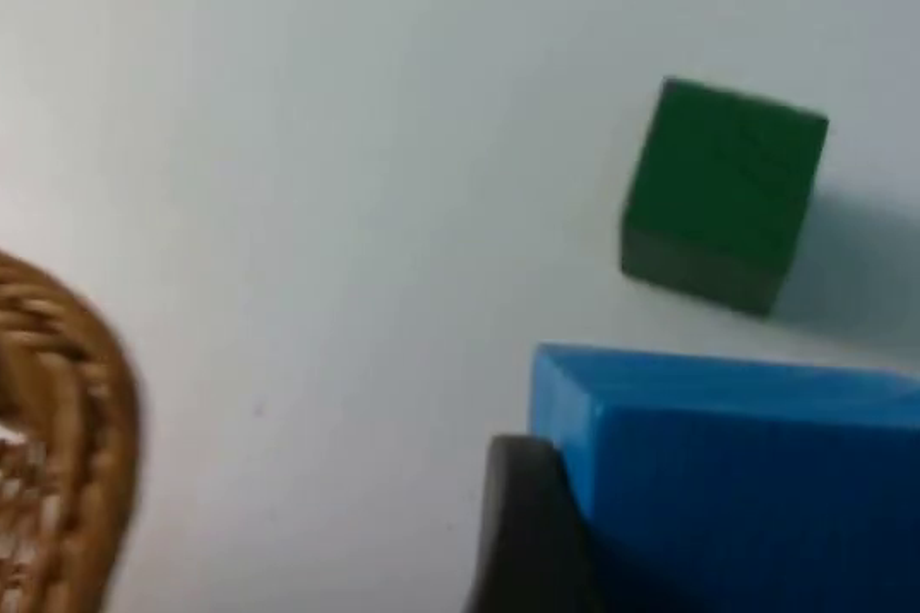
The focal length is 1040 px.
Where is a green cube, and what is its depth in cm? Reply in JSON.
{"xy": [722, 194], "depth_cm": 30.9}
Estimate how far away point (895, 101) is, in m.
0.359
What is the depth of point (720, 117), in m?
0.316
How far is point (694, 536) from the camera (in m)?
0.099
